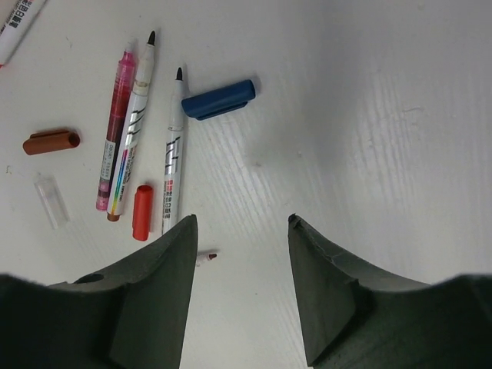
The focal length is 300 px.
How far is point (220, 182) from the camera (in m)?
0.20
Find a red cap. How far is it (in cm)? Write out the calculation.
Position in the image: (142, 214)
Opposite edges: (133, 211), (151, 213)
Size in the image = √((151 − 133)² + (213 − 211)²) = 18 px
Actual size ≈ 1.3 cm
Depth = focal length × actual size ÷ size in the image = 300 × 1.3 ÷ 18 = 21.7 cm
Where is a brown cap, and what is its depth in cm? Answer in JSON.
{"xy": [51, 142], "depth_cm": 20.7}
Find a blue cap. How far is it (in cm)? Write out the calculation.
Position in the image: (219, 98)
Opposite edges: (184, 112), (255, 90)
Size in the image = √((255 − 184)² + (112 − 90)²) = 74 px
Actual size ≈ 4.3 cm
Depth = focal length × actual size ÷ size in the image = 300 × 4.3 ÷ 74 = 17.4 cm
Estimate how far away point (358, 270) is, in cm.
8.0
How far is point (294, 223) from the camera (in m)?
0.13
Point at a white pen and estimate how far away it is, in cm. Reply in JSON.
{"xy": [173, 153], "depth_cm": 19.0}
